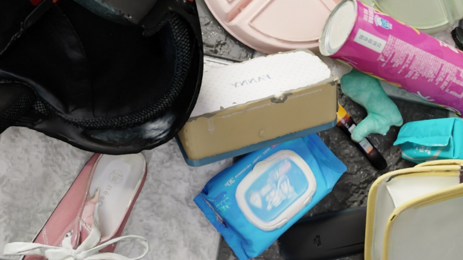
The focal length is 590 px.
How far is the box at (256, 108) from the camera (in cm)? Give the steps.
Edges: (176, 135), (337, 91)
Real size ≈ 17.3 cm
Size in pixels = √((337 - 176)² + (135 - 91)²) = 167 px
Depth = focal length · real size / size in pixels = 590 · 17.3 / 167 = 61.1 cm
